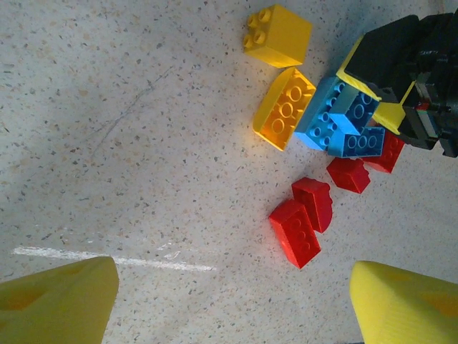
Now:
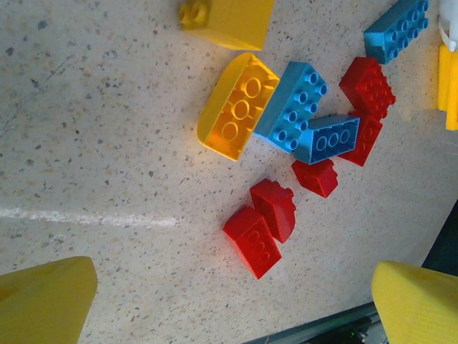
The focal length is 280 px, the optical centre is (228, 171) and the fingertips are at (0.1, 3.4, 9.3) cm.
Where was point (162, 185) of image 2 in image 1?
[223, 170]
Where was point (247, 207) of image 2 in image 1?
[289, 200]
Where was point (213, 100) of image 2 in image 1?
[264, 104]
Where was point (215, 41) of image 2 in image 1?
[267, 60]
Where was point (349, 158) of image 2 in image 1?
[377, 163]
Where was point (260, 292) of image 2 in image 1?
[301, 292]
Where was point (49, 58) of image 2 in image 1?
[160, 66]
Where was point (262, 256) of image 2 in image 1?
[304, 245]
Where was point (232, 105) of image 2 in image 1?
[280, 106]
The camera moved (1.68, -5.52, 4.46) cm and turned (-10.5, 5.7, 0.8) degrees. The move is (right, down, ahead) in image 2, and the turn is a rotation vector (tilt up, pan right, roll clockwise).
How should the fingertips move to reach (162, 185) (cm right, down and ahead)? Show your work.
In image 1: (223, 170)
Lens distortion: small
Without the rotation = (223, 170) rotated by (10.5, -5.7, -0.8) degrees = (194, 118)
Disparity in y = 118 - 185 = -67 px
Pixels from centre = 118 - 171 = -53 px
Depth = (focal length * move down - pixels from centre * move ahead) / disparity = (280 * (-5.52) - (-53) * 4.46) / (-67) = (-1545.6 - (-236.38)) / (-67) = -1309.22 / (-67) = 19.5 cm
Right of the camera = (x - centre x) * depth / focal length = (162 - 228) * 19.5 / 280 = -4.6 cm
Down from the camera = (y - centre y) * depth / focal length = (185 - 171) * 19.5 / 280 = 1.0 cm
Offset = (right, down, depth) - fingertips = (-4.6, 1.0, 19.5) - (0.1, 3.4, 9.3) = (-4.7, -2.4, 10.2) cm
Between the fingers? no
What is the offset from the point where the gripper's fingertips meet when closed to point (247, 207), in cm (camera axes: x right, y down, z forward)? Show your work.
In image 1: (289, 200)
Lens distortion: small
Without the rotation = (289, 200) rotated by (10.5, -5.7, -0.8) degrees = (260, 148)
Disparity in y = 148 - 207 = -59 px
Pixels from centre = 148 - 171 = -23 px
Depth = (focal length * move down - pixels from centre * move ahead) / disparity = (280 * (-5.52) - (-23) * 4.46) / (-59) = (-1545.6 - (-102.58)) / (-59) = -1443.02 / (-59) = 24.5 cm
Right of the camera = (x - centre x) * depth / focal length = (247 - 228) * 24.5 / 280 = 1.7 cm
Down from the camera = (y - centre y) * depth / focal length = (207 - 171) * 24.5 / 280 = 3.1 cm
Offset = (right, down, depth) - fingertips = (1.7, 3.1, 24.5) - (0.1, 3.4, 9.3) = (1.6, -0.3, 15.2) cm
Between the fingers? no
